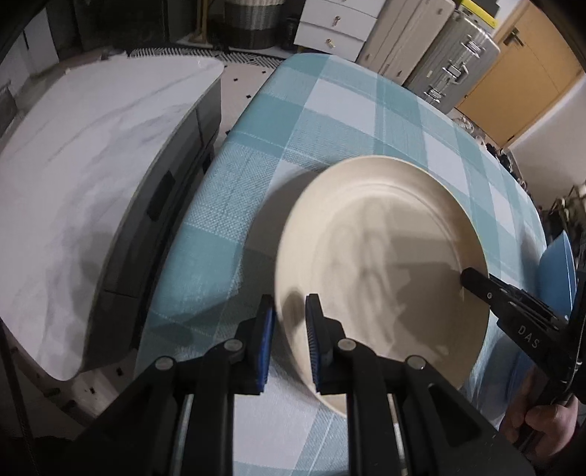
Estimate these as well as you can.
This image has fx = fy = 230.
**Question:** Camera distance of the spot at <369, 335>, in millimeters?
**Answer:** 132

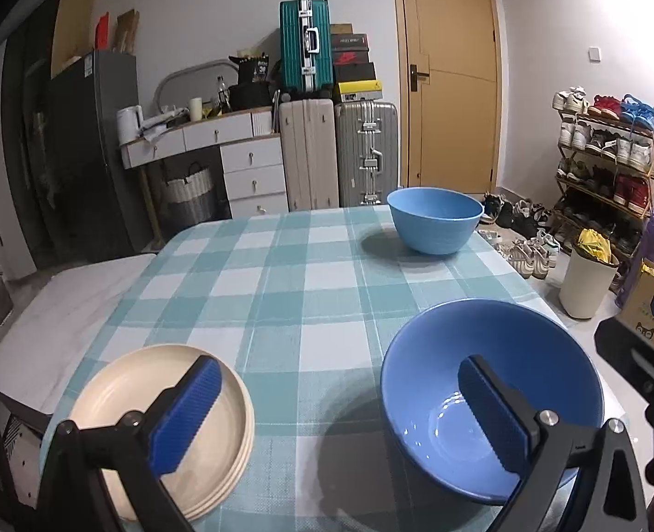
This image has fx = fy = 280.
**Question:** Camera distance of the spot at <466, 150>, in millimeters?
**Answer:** 1988

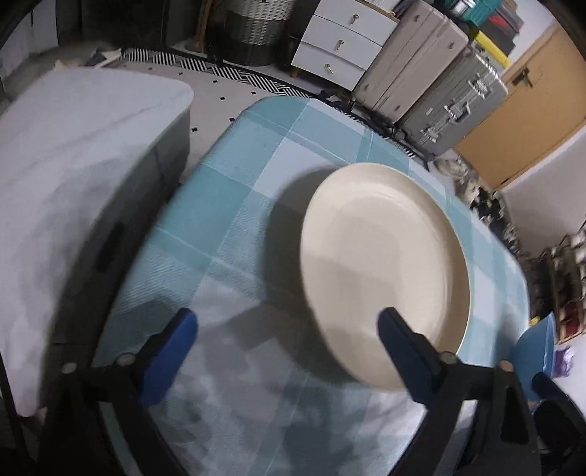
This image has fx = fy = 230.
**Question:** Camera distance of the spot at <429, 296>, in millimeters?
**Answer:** 200

